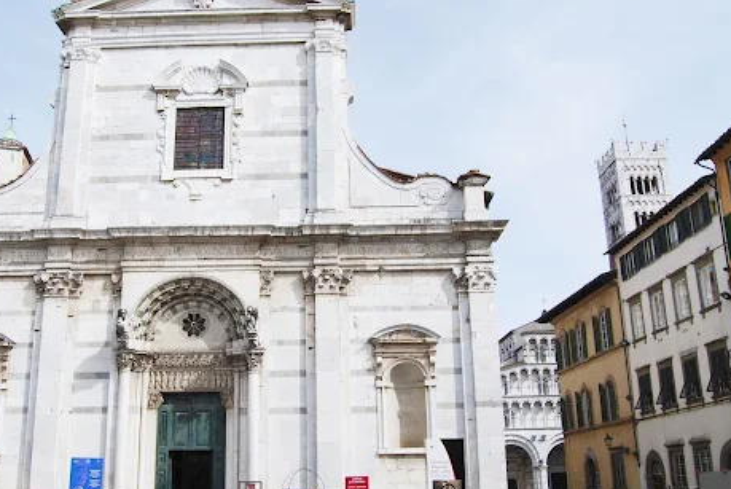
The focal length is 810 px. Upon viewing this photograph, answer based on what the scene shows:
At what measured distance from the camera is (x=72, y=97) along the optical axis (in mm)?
22448

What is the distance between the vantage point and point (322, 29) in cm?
2308

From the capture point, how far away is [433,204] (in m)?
21.8

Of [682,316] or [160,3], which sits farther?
[682,316]

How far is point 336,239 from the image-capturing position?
68.7 feet

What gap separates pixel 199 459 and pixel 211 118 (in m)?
9.56

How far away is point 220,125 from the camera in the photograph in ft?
73.6

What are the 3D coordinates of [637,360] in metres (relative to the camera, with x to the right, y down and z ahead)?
(11.44, 4.91, 35.09)

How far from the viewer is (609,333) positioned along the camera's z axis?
3803cm

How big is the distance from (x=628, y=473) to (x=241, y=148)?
23656 mm

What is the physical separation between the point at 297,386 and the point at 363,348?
1.94 metres

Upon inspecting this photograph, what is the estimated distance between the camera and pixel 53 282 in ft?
67.7

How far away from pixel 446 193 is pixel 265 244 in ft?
16.5

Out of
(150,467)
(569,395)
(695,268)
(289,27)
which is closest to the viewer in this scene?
(150,467)

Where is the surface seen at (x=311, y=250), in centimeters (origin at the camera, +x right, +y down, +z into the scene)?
(-140, 17, 2099)

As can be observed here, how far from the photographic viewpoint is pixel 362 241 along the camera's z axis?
2113 centimetres

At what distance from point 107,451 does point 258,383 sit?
13.3 feet

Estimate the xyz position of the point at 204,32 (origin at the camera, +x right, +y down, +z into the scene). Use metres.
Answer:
(-4.61, -6.07, 23.20)

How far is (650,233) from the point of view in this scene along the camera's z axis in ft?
113

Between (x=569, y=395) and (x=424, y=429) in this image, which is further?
(x=569, y=395)

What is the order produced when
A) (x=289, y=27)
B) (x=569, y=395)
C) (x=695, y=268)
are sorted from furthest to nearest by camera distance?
1. (x=569, y=395)
2. (x=695, y=268)
3. (x=289, y=27)

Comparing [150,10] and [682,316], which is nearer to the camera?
[150,10]

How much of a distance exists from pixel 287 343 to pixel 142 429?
4189mm
